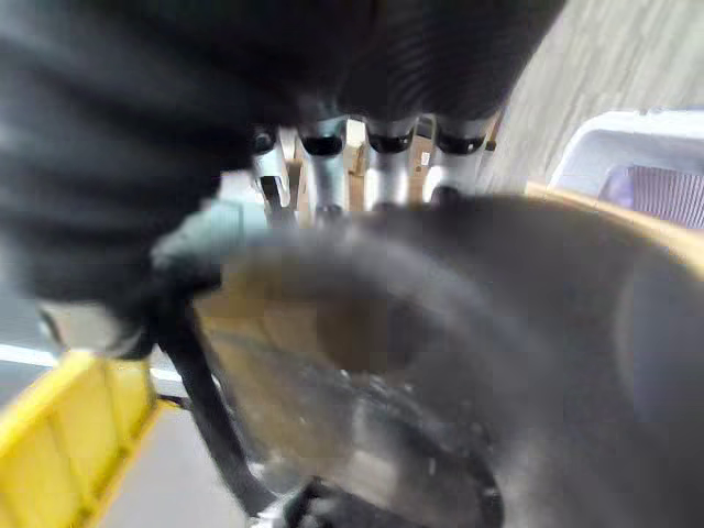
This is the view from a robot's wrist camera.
### Which is closer to the camera if you compare the surface at (100, 249) and the surface at (469, 446)?
surface at (100, 249)

### In three-dimensional space, how far apart are the surface at (469, 446) and the surface at (529, 416), in millimetres? Leave out the unit.
26

### Looking at this photo, what's the depth of the surface at (498, 326), in millimetres? Leave out the unit.
132

### what is distance of the surface at (372, 301) to the camera
I need it in millimetres. Leave out the unit.
136

### Need to know the nearer one: the surface at (508, 73) or the surface at (529, 416).
surface at (508, 73)

### What is the distance between the camera and the surface at (394, 391), in millimetres? Leave out the unit.
131

### Estimate the distance that separates the surface at (498, 326) and the surface at (100, 249). I need it in millimetres. Leave out the unit.
128

